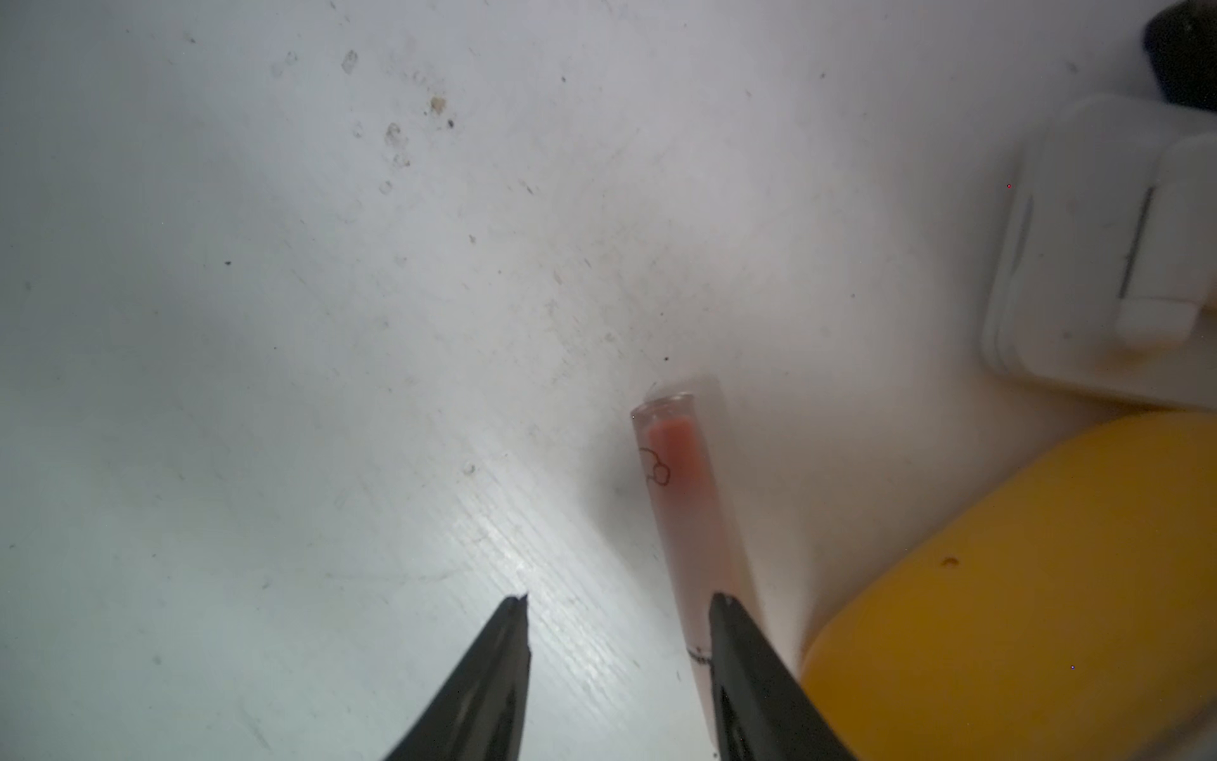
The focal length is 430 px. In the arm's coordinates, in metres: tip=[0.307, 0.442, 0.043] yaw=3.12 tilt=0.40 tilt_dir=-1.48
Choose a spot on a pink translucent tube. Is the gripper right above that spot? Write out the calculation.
Pink translucent tube: pixel (682, 484)
Going straight down, the gripper lands at: (619, 552)
Gap right in the image ≈ 0.018 m
Gap up in the image ≈ 0.021 m
Image right, in the arm's axes = (cos(yaw), sin(yaw)) = (cos(3.12), sin(3.12)) = (-1.000, 0.022)
Image up, in the arm's axes = (-sin(yaw), cos(yaw)) = (-0.022, -1.000)
Move = gap right · image right + gap up · image up = 0.018 · (-1.000, 0.022) + 0.021 · (-0.022, -1.000) = (-0.018, -0.021) m
New position = tip + move = (0.307, 0.442) + (-0.018, -0.021) = (0.289, 0.421) m
Distance to move = √((-0.018)² + (-0.021)²) = 0.028 m
Lined up (within 0.02 m)? 0.028 ≥ 0.02, so no
